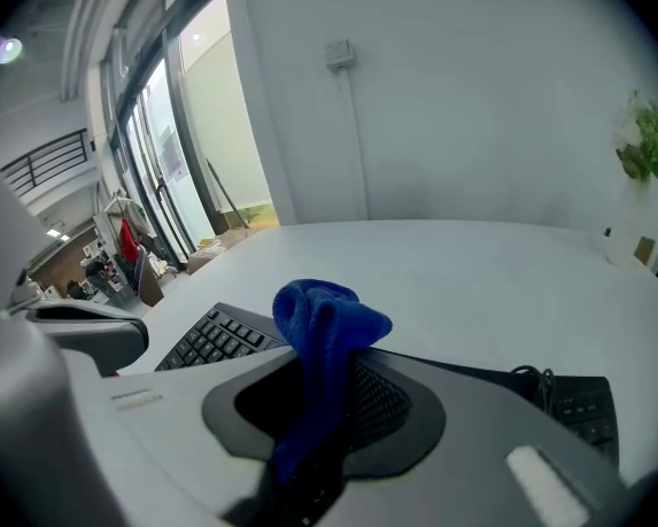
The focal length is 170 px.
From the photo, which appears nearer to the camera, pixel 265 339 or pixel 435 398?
pixel 435 398

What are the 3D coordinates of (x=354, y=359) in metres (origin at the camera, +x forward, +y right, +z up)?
(0.088, 0.014, -0.053)

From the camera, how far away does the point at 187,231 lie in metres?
1.660

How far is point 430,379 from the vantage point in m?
0.062

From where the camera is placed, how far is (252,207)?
1217mm

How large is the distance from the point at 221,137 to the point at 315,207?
1.000 meters

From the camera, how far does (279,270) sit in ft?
1.057

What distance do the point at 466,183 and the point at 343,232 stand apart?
41.2cm

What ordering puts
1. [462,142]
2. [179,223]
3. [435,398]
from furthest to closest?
[179,223] → [462,142] → [435,398]

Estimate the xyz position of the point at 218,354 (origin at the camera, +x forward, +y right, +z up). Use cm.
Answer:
(15.0, -11.3, -9.4)

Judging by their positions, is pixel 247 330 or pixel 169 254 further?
pixel 169 254

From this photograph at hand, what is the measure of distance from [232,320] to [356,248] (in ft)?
0.817

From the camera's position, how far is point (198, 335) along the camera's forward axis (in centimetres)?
17.6

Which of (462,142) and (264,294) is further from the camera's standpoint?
(462,142)

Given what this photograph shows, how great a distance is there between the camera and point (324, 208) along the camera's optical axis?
62.8 centimetres

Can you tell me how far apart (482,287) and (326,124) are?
58.4 centimetres

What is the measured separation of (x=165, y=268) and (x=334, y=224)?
3.122m

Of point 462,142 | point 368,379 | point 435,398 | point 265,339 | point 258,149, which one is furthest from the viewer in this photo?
point 258,149

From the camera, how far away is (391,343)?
15.5 cm

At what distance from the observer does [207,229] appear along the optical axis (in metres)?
1.492

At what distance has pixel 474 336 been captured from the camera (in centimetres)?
13.5

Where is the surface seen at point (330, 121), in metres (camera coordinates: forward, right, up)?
(0.451, 0.004, 0.445)

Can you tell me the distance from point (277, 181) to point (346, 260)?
0.487 metres
